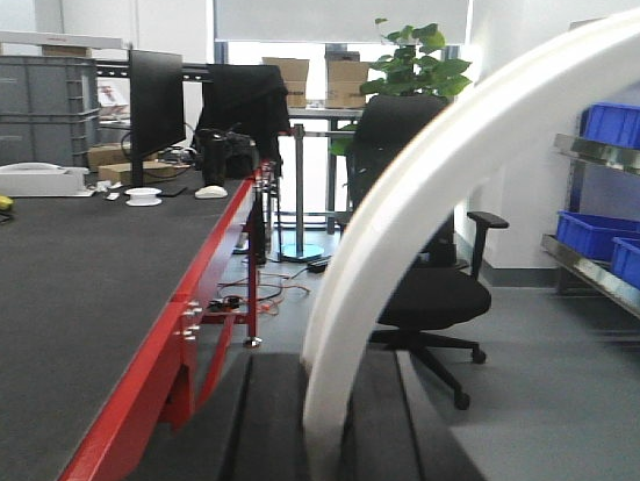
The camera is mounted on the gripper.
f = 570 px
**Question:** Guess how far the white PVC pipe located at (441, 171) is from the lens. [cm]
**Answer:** 8.1 cm

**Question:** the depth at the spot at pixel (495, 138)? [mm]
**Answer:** 80 mm

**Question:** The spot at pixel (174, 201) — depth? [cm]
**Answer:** 171.3 cm

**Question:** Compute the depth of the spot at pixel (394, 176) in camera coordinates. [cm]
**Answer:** 9.5 cm

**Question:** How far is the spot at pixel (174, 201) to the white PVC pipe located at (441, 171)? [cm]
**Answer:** 169.7 cm

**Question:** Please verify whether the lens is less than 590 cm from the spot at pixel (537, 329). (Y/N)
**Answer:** Y

